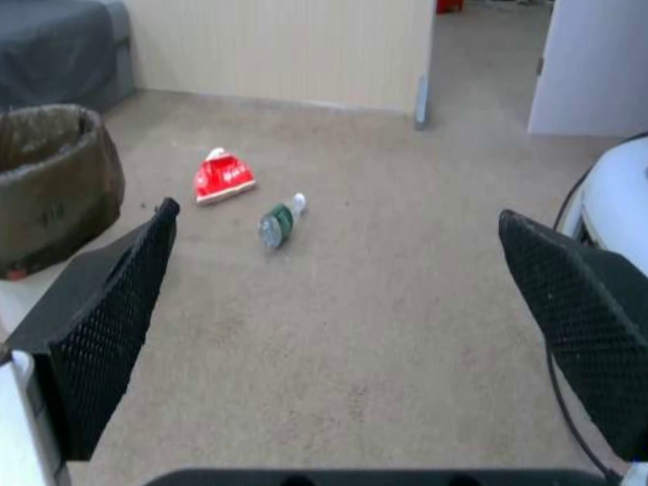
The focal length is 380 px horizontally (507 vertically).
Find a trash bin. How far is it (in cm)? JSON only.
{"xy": [31, 176], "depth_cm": 53.2}
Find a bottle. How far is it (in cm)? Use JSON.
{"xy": [275, 227], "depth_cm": 82.8}
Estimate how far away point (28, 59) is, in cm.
108.8
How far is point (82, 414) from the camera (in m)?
0.08
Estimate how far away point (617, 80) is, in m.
1.24
